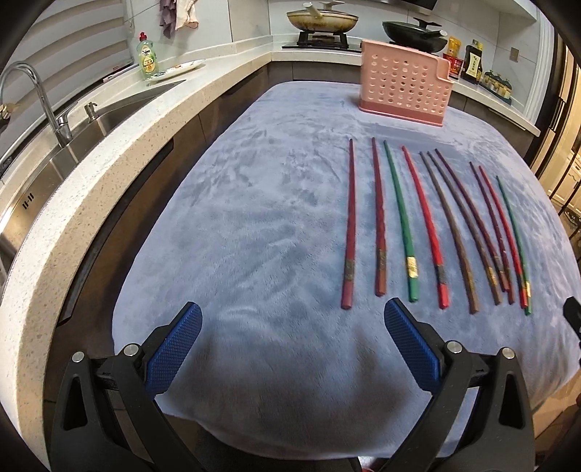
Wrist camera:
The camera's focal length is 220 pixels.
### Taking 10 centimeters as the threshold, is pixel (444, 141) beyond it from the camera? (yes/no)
yes

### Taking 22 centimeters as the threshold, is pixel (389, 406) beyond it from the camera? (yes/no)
no

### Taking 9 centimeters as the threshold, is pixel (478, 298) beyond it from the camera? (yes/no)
yes

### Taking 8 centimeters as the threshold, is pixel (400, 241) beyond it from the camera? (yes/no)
yes

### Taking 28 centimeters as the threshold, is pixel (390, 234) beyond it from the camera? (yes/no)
no

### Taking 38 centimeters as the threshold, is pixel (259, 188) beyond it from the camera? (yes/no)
no

